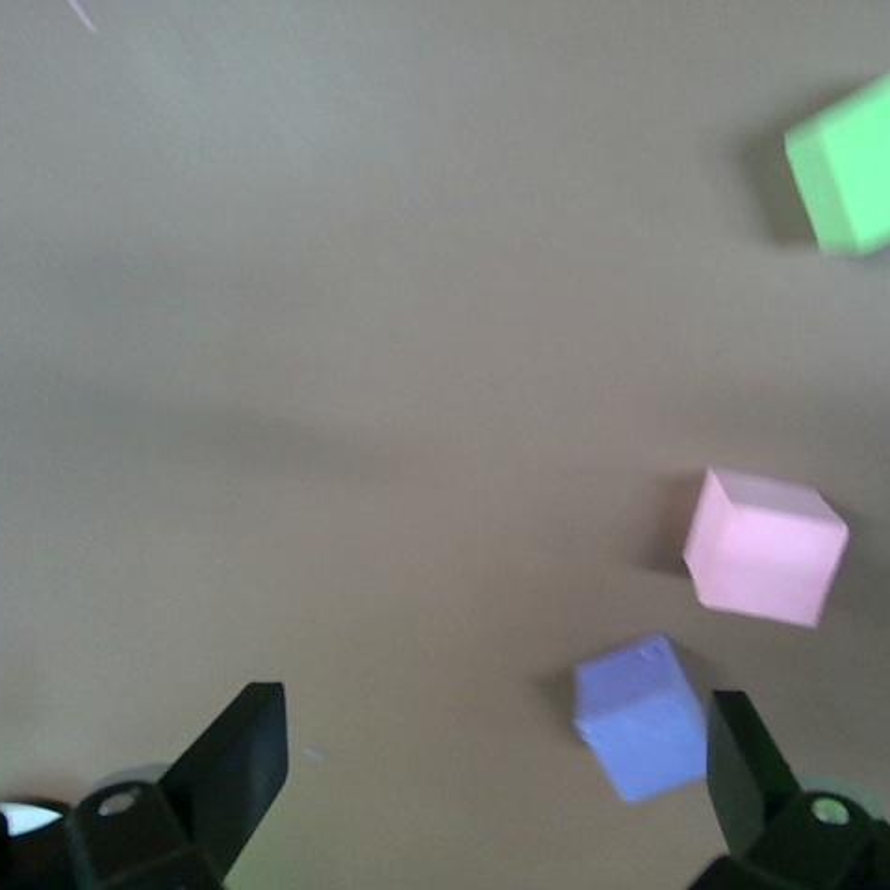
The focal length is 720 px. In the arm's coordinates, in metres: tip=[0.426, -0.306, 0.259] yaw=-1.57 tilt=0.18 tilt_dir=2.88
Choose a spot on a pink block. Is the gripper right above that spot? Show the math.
Pink block: at (766, 542)
Spot straight below the gripper: (546, 438)
Error right in the image ≈ 0.116 m
Error up in the image ≈ -0.042 m
Image right, in the arm's axes = (cos(yaw), sin(yaw)) = (cos(-1.57), sin(-1.57)) = (0.001, -1.000)
Image up, in the arm's axes = (-sin(yaw), cos(yaw)) = (1.000, 0.001)
Move = error right × image right + error up × image up = 0.116 × (0.001, -1.000) + (-0.042) × (1.000, 0.001) = (-0.042, -0.116) m
New position = tip + move = (0.426, -0.306) + (-0.042, -0.116) = (0.384, -0.422) m
Length of the move = √((-0.042)² + (-0.116)²) = 0.123 m
Lined up (within 0.02 m)? 0.123 ≥ 0.02, so no
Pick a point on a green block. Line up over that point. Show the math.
Green block: at (885, 162)
Spot straight below the gripper: (546, 438)
Error right in the image ≈ 0.155 m
Error up in the image ≈ 0.142 m
Image right, in the arm's axes = (cos(yaw), sin(yaw)) = (cos(-1.57), sin(-1.57)) = (0.001, -1.000)
Image up, in the arm's axes = (-sin(yaw), cos(yaw)) = (1.000, 0.001)
Move = error right × image right + error up × image up = 0.155 × (0.001, -1.000) + 0.142 × (1.000, 0.001) = (0.142, -0.155) m
New position = tip + move = (0.426, -0.306) + (0.142, -0.155) = (0.568, -0.461) m
Length of the move = √(0.142² + (-0.155)²) = 0.210 m
Already lined up (within 0.02 m)? 0.210 ≥ 0.02, so no
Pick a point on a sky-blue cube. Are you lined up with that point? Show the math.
Sky-blue cube: at (638, 712)
Spot straight below the gripper: (546, 438)
Error right in the image ≈ 0.052 m
Error up in the image ≈ -0.147 m
Image right, in the arm's axes = (cos(yaw), sin(yaw)) = (cos(-1.57), sin(-1.57)) = (0.001, -1.000)
Image up, in the arm's axes = (-sin(yaw), cos(yaw)) = (1.000, 0.001)
Move = error right × image right + error up × image up = 0.052 × (0.001, -1.000) + (-0.147) × (1.000, 0.001) = (-0.147, -0.052) m
New position = tip + move = (0.426, -0.306) + (-0.147, -0.052) = (0.279, -0.358) m
Length of the move = √((-0.147)² + (-0.052)²) = 0.156 m
Lined up (within 0.02 m)? 0.156 ≥ 0.02, so no
